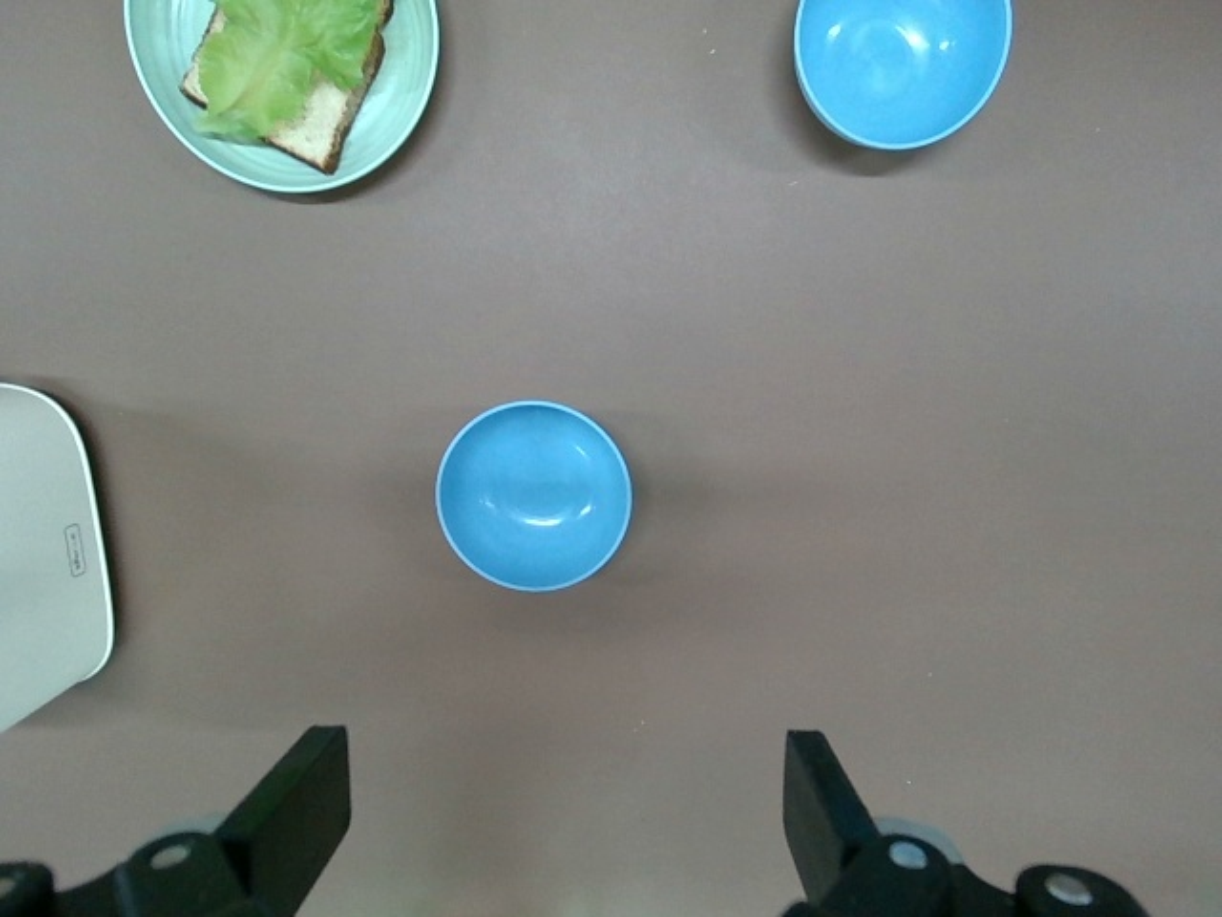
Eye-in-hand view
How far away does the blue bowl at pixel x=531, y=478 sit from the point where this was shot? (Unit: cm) 54.7 centimetres from the camera.
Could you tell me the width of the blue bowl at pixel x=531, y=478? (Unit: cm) I'd say 13.7 centimetres.
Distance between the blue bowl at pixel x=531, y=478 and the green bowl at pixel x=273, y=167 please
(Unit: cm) About 27.6 centimetres.
